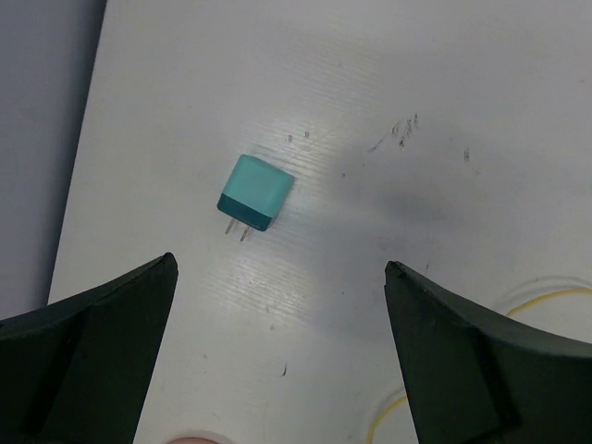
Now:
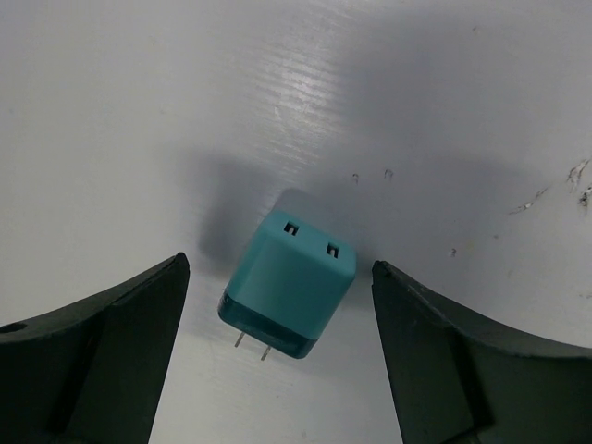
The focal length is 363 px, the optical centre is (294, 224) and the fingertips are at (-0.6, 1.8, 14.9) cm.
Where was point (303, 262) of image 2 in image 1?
[262, 172]
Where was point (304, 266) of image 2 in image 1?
[264, 174]
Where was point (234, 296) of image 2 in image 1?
[227, 193]
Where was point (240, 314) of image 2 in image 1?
[230, 203]
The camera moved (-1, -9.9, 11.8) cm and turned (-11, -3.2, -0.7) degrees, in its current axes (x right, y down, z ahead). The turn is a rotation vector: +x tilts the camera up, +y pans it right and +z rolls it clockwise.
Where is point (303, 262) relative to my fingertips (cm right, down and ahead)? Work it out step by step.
In image 1: (262, 172)
Lens distortion: small
Without the rotation = (262, 172) rotated by (11, 3.2, 0.7) degrees = (282, 98)
Shift in y = 98 - 262 = -164 px
Pixels from centre = 98 - 224 = -126 px
Depth = (focal length · move down - pixels from centre · move ahead) / shift = (363 · (-9.9) - (-126) · 11.8) / (-164) = (-3593.7 - (-1486.8)) / (-164) = -2106.9 / (-164) = 12.8 cm
Right of the camera = (x - centre x) · depth / focal length = (303 - 294) · 12.8 / 363 = 0.3 cm
Down from the camera = (y - centre y) · depth / focal length = (262 - 224) · 12.8 / 363 = 1.3 cm
From the fingertips = (right, down, depth) - fingertips = (0.3, 1.3, 12.8) - (-0.6, 1.8, 14.9) = (0.9, -0.5, -2.1) cm
Would the fingertips close on that exact spot? no
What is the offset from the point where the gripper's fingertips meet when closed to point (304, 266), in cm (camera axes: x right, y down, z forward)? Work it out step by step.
In image 1: (264, 174)
Lens distortion: small
Without the rotation = (264, 174) rotated by (11, 3.2, 0.7) degrees = (285, 100)
Shift in y = 100 - 266 = -166 px
Pixels from centre = 100 - 224 = -124 px
Depth = (focal length · move down - pixels from centre · move ahead) / shift = (363 · (-9.9) - (-124) · 11.8) / (-166) = (-3593.7 - (-1463.2)) / (-166) = -2130.5 / (-166) = 12.8 cm
Right of the camera = (x - centre x) · depth / focal length = (304 - 294) · 12.8 / 363 = 0.4 cm
Down from the camera = (y - centre y) · depth / focal length = (266 - 224) · 12.8 / 363 = 1.5 cm
From the fingertips = (right, down, depth) - fingertips = (0.4, 1.5, 12.8) - (-0.6, 1.8, 14.9) = (1.0, -0.3, -2.1) cm
Would the fingertips close on that exact spot? no
